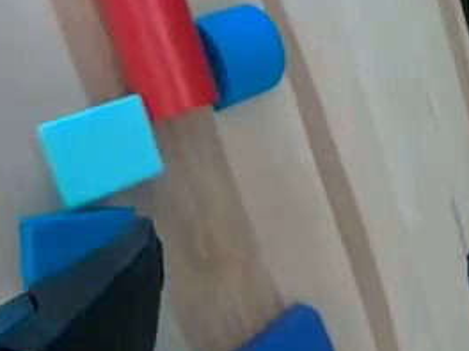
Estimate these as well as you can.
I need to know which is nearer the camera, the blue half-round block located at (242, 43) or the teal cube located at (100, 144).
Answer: the teal cube
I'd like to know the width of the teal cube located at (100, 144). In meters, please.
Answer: about 0.035 m
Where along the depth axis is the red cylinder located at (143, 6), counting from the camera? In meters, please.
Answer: about 0.194 m
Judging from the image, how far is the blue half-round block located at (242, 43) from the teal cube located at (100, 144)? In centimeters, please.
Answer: about 6.9 cm
